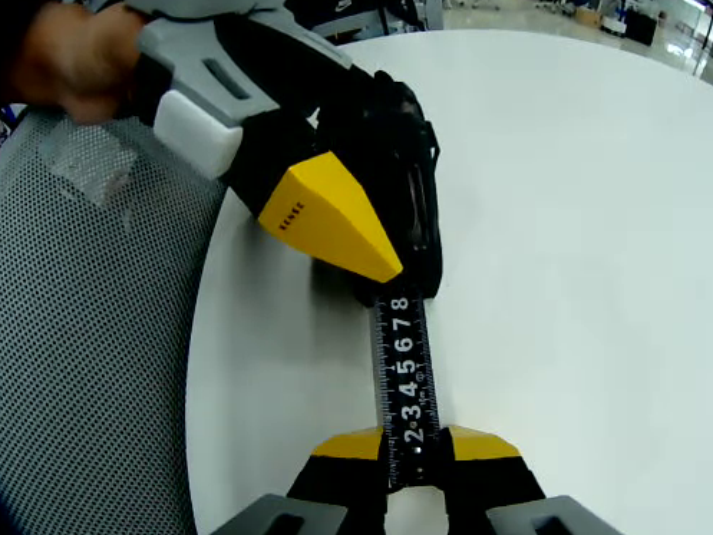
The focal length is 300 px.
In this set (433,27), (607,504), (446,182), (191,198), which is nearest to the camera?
(607,504)

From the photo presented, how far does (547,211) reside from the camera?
0.158 meters

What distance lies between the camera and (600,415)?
96 millimetres

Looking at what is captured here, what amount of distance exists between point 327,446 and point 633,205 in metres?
0.234

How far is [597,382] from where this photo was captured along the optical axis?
0.343 ft

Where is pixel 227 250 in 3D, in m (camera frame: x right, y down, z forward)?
(-0.093, -0.013, 0.205)

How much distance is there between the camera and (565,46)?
0.295 m

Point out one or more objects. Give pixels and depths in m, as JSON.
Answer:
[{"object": "tape measure", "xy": [399, 198], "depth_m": 0.105}]

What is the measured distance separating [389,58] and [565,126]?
236 millimetres

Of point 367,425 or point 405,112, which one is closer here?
point 405,112

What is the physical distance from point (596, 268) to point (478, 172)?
0.324 feet

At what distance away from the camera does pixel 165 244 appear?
202mm

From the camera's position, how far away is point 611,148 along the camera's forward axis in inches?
6.84

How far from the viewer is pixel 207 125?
8.0 centimetres

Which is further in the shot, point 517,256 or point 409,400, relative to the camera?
point 517,256

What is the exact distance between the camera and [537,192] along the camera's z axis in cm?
16.7

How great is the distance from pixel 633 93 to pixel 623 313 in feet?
1.089

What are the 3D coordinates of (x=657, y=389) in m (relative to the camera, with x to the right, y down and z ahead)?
(0.153, 0.062, 0.089)
